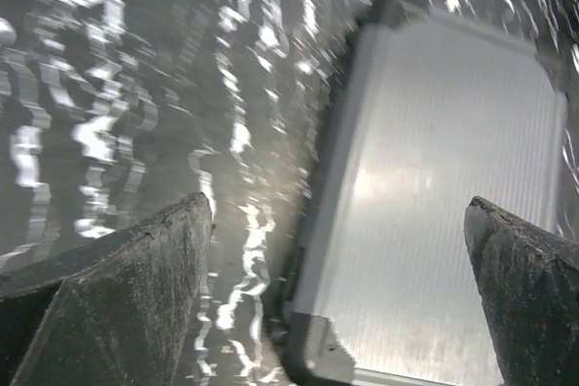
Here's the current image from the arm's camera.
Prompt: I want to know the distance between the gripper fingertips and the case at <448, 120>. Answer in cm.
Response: 23.1cm

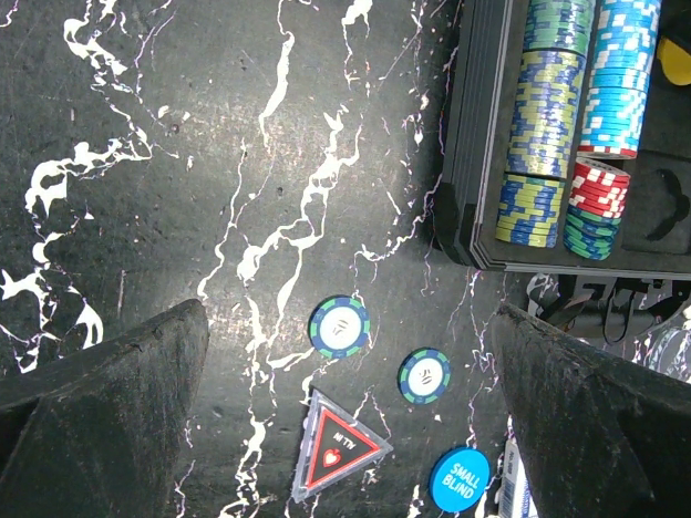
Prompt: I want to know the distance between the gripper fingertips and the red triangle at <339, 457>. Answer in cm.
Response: 19.2cm

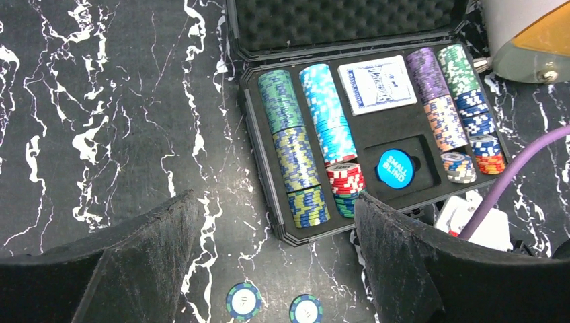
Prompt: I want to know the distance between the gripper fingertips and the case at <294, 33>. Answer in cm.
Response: 27.1cm

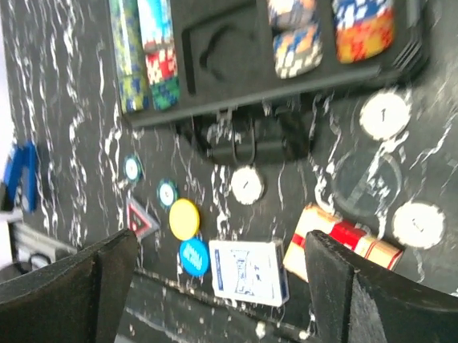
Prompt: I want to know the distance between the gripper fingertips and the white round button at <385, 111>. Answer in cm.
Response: 21.1cm

